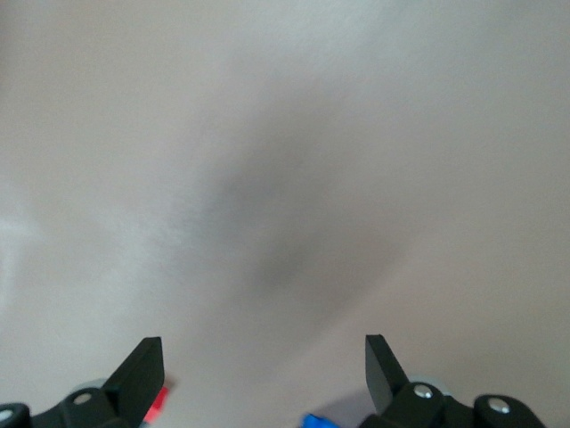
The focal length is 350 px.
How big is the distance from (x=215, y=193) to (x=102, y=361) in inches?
13.46

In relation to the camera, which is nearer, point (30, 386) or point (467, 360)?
point (467, 360)

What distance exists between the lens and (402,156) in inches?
14.20

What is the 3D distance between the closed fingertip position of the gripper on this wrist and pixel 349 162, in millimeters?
246

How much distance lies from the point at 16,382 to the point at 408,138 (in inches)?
27.07

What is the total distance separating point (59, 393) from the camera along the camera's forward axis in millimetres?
556

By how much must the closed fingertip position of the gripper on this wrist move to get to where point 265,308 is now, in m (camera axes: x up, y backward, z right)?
(-0.064, -0.294, -0.018)

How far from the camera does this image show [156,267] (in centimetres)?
43.9

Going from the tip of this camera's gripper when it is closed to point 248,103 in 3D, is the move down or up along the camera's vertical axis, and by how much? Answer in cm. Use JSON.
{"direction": "up", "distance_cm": 17.2}

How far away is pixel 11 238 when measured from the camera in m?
0.432

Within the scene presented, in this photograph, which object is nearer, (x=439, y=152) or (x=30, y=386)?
(x=439, y=152)

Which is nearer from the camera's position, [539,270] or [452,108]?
[452,108]

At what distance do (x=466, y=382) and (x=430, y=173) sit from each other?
13.06 inches

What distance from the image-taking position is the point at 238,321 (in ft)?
1.542

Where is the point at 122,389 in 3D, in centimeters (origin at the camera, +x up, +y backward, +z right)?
(-5.8, -11.4, -5.5)

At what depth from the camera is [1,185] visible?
400 millimetres

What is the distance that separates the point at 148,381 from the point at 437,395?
0.342ft

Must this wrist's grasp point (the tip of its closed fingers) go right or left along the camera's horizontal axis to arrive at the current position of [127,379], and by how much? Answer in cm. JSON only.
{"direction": "left", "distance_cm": 4.3}

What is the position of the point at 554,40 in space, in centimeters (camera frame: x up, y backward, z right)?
(15.7, -30.8, 24.0)

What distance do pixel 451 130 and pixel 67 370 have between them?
63.2cm

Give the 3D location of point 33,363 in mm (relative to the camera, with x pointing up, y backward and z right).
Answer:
(-229, -528, -393)

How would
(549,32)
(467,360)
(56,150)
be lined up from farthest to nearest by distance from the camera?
1. (467,360)
2. (56,150)
3. (549,32)

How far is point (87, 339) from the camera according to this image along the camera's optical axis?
0.500 metres

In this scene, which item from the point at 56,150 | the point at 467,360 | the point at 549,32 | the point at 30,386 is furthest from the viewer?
the point at 30,386

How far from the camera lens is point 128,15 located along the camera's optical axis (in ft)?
1.043

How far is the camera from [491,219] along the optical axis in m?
0.386

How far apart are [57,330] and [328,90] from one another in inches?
19.65
